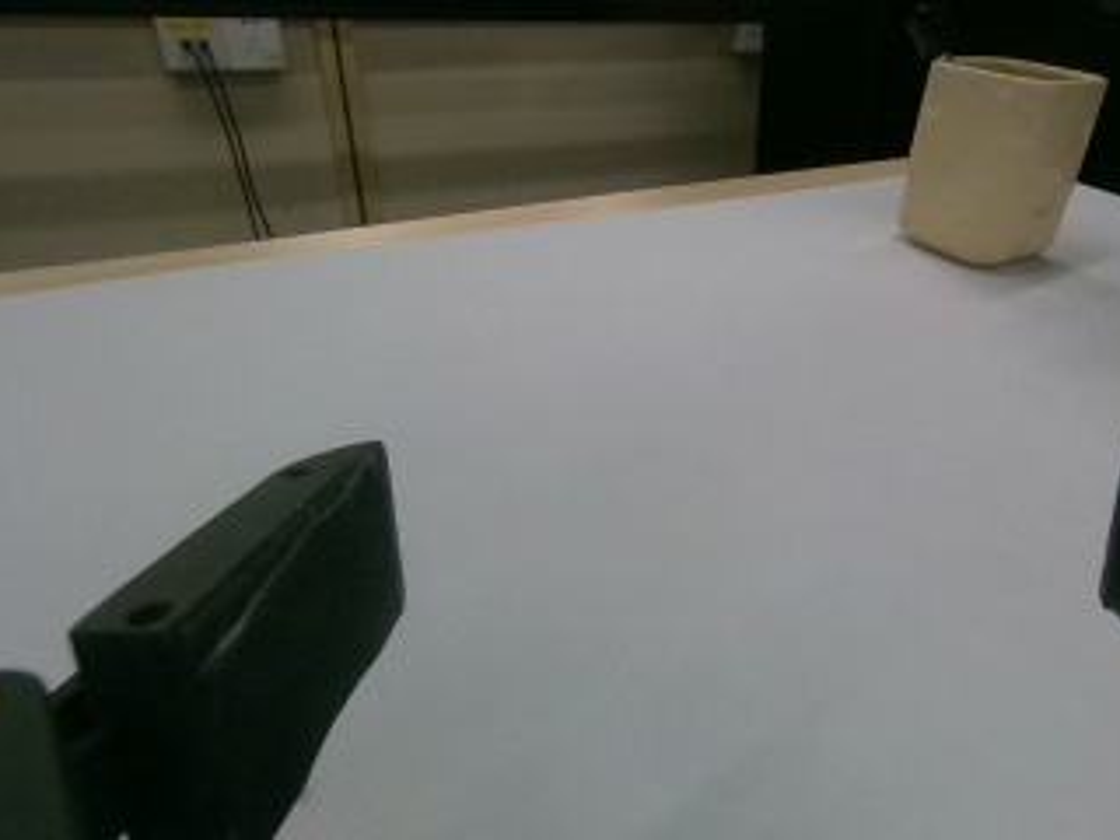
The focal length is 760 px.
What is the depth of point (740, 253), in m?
0.46
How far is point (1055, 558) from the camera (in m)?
0.25
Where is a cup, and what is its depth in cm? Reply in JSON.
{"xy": [999, 159], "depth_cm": 42.6}
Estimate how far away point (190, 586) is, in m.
0.06
